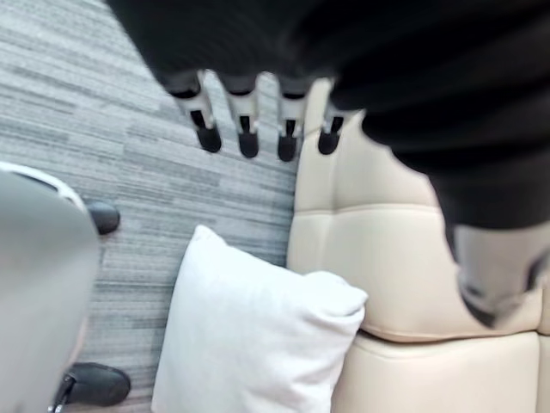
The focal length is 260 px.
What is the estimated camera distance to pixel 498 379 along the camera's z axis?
17.05 inches

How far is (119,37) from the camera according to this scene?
52.9cm

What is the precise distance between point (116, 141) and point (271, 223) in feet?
1.26

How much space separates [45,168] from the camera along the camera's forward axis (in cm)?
46.6

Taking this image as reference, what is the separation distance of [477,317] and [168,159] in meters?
0.58

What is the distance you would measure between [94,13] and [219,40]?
2.234 feet

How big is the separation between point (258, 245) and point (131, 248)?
0.28m

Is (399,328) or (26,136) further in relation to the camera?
(26,136)

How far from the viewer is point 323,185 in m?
0.54

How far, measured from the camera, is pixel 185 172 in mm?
577

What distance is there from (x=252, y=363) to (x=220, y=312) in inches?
3.74

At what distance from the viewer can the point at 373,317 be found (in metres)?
0.38

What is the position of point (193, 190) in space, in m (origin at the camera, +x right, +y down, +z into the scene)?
(-0.198, -0.055, 0.584)

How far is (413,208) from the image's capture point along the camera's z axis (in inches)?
14.97

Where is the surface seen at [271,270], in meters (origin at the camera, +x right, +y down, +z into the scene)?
(-0.017, 0.099, 0.455)

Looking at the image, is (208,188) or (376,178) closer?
(376,178)

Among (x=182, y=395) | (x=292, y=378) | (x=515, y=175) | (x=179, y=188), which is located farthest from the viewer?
(x=179, y=188)

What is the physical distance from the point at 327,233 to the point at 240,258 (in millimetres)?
177

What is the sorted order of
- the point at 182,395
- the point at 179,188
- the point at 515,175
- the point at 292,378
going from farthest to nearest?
the point at 179,188 → the point at 182,395 → the point at 292,378 → the point at 515,175

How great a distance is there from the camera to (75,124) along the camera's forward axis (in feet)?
1.61

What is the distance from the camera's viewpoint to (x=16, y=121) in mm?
451

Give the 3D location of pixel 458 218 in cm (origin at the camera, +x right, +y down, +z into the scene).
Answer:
(6.3, 0.1, 9.1)
